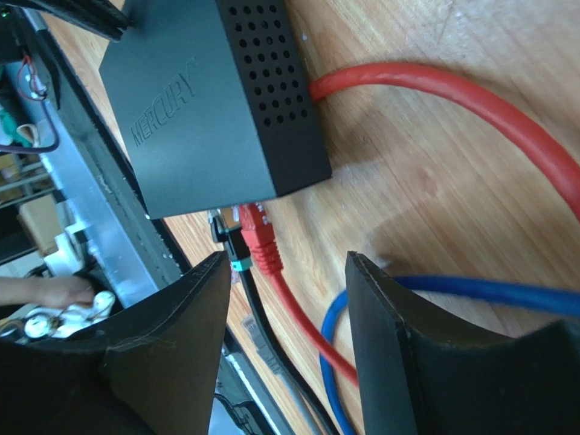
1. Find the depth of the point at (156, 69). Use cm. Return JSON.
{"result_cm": 16.7}
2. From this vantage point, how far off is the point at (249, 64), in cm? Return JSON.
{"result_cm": 12.2}
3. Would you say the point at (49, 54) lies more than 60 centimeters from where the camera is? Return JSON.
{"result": false}
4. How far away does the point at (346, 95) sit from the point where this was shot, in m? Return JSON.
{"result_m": 0.129}
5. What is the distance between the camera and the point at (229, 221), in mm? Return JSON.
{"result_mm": 183}
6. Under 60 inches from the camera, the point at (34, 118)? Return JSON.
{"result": true}
